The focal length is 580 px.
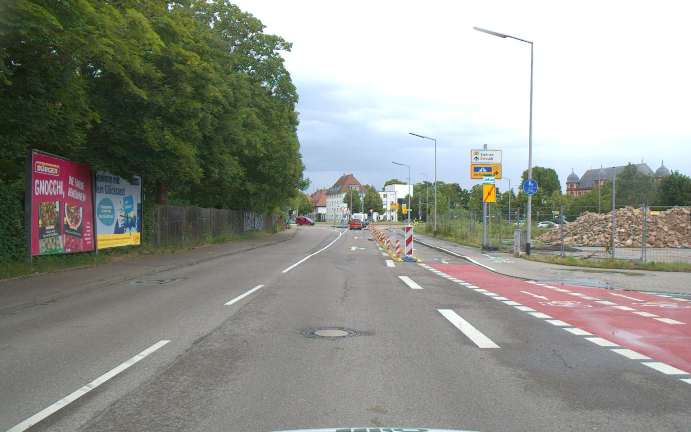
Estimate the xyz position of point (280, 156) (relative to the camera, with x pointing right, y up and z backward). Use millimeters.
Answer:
(-4539, 3473, -37567)

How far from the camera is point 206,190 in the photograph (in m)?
33.8

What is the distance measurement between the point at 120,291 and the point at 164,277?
2721 mm

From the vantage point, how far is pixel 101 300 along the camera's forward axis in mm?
10655

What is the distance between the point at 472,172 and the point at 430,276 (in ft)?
51.7

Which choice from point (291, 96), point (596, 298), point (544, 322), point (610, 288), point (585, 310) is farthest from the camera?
point (291, 96)

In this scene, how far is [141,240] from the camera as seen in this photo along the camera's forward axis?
22323 mm

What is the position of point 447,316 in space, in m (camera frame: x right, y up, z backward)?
(1.46, -1.51, -8.82)

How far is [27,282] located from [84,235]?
5.60 meters

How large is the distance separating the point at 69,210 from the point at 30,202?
211 cm

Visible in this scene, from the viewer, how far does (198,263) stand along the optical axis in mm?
19526

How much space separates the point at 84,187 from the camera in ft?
59.3

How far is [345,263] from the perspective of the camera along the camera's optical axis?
18731mm

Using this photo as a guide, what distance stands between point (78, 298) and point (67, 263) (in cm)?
621

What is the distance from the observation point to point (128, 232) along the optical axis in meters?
21.2

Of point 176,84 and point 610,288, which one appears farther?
point 176,84

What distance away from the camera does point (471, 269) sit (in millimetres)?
17780

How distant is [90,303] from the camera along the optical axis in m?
10.3

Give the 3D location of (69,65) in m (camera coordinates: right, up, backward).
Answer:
(-6.31, 3.14, -13.04)

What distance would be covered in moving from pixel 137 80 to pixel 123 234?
19.4 ft

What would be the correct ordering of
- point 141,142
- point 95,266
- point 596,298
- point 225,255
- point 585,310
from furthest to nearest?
point 225,255
point 141,142
point 95,266
point 596,298
point 585,310

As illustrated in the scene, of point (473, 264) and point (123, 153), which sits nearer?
point (123, 153)

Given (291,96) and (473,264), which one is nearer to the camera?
(473,264)
